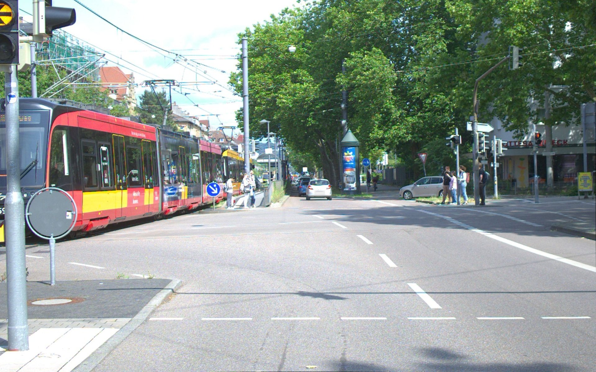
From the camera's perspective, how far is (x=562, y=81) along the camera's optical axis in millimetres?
67937

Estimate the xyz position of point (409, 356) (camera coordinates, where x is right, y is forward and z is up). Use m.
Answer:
(0.93, 8.70, -1.42)

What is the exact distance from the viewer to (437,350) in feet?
29.8

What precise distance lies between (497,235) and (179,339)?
17.8 m

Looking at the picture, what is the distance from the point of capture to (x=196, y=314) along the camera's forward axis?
1140cm

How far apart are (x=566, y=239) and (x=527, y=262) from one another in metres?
6.52

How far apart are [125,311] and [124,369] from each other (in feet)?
10.3

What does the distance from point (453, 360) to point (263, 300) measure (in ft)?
14.3

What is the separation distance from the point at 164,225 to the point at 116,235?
16.1ft

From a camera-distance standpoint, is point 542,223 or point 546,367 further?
point 542,223

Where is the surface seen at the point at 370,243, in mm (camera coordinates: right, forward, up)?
(1666, 23838, -1360)

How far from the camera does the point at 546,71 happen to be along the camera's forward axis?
6242 cm

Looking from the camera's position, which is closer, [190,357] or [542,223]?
[190,357]

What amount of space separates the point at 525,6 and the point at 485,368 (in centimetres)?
5347

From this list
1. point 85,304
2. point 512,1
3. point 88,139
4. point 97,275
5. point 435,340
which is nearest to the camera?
point 435,340

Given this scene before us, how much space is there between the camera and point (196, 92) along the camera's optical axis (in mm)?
53442

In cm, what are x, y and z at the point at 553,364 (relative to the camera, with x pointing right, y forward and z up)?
(202, 836, -143)

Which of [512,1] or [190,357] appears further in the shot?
[512,1]

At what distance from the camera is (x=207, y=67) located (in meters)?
49.4

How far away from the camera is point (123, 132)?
30.0 meters

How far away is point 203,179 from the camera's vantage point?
148ft

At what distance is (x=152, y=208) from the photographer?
3388cm

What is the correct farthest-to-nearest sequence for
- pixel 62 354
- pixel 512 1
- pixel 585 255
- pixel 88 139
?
pixel 512 1
pixel 88 139
pixel 585 255
pixel 62 354
